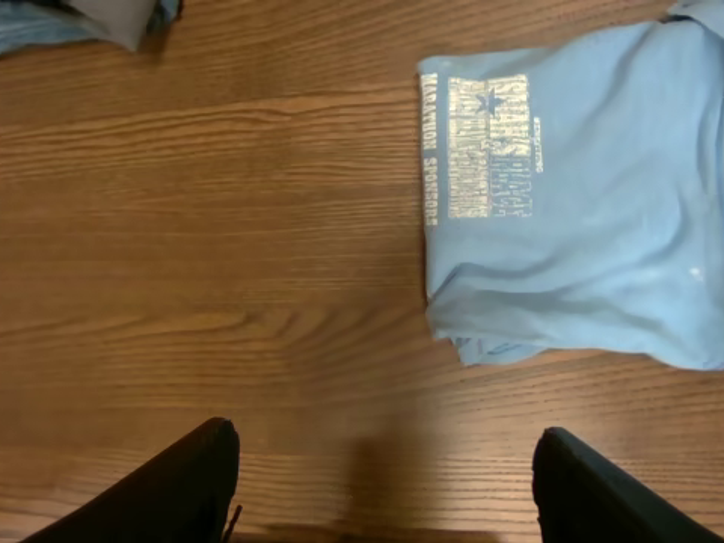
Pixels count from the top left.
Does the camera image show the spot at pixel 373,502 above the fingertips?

No.

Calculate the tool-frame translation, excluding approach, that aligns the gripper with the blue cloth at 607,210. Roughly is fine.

Right: 0.14 meters; down: 0.03 meters.

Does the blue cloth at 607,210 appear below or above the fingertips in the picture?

Above.

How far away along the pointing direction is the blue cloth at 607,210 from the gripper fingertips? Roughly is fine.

Around 0.22 meters.

